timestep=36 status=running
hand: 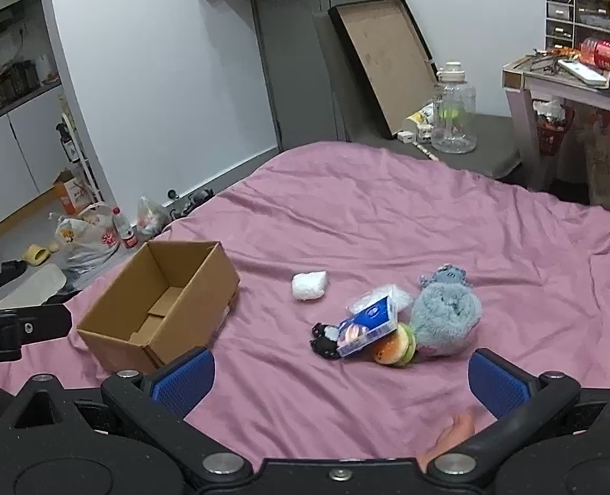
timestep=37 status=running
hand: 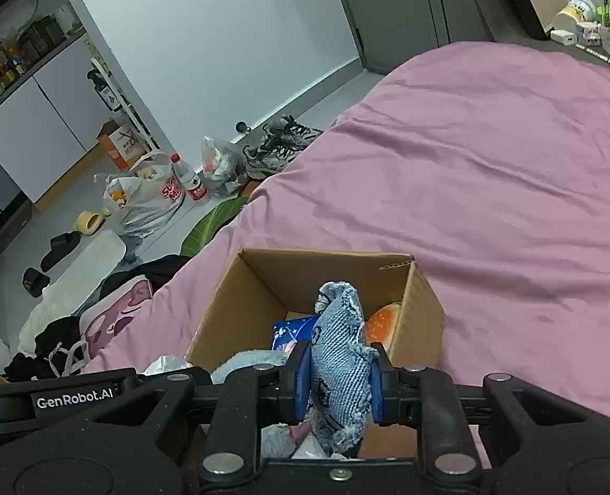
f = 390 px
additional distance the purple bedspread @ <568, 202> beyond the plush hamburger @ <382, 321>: 4.4 cm
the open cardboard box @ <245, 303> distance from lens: 33.0 cm
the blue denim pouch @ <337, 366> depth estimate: 12.2 cm
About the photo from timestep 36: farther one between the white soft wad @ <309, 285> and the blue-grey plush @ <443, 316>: The white soft wad
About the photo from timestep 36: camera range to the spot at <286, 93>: 182.3 cm
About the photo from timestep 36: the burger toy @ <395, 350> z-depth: 40.8 cm
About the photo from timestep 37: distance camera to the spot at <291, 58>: 143.2 cm
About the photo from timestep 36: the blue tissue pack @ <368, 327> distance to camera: 41.6 cm
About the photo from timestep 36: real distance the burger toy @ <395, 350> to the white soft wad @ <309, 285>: 16.5 cm
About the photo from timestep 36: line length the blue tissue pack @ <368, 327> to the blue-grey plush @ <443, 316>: 8.4 cm
